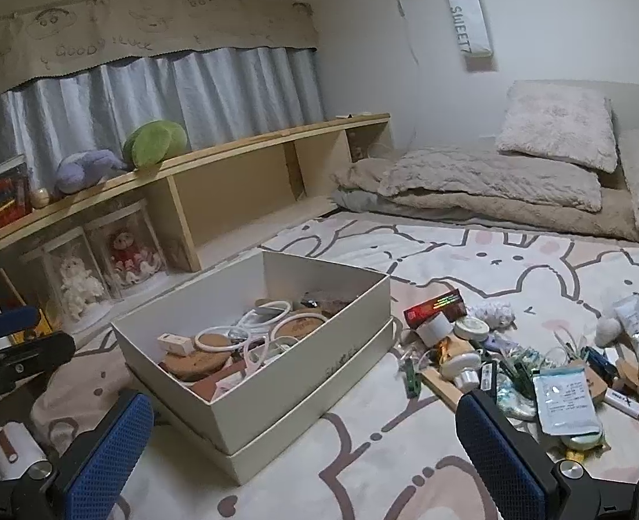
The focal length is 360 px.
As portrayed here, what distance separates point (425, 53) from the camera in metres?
1.218

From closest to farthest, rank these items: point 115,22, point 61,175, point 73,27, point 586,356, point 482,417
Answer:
1. point 482,417
2. point 586,356
3. point 61,175
4. point 73,27
5. point 115,22

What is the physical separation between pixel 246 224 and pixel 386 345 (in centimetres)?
83.8

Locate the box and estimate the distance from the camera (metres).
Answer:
[280, 401], 0.342 metres

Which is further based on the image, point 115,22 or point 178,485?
point 115,22

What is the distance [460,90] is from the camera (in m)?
1.205

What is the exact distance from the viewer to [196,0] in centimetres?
100.5

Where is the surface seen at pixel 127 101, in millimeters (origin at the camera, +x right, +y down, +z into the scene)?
(-580, -499, 910)

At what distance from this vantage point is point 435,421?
35.4 cm

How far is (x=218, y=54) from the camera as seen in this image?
1141 millimetres

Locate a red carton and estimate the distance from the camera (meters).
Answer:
(433, 307), 0.484 meters

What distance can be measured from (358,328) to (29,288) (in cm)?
73.8

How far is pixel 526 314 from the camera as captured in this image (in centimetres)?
49.5

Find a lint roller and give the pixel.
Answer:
(13, 448)

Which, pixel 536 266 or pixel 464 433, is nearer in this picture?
pixel 464 433

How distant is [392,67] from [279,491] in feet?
4.965

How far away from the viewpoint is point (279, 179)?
136.4cm

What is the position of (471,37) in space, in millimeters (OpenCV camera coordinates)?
(530, -786, 995)

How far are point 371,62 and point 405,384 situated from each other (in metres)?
1.398

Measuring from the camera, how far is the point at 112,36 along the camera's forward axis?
32.06 inches

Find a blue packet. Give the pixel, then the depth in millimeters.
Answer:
(563,401), 290 millimeters
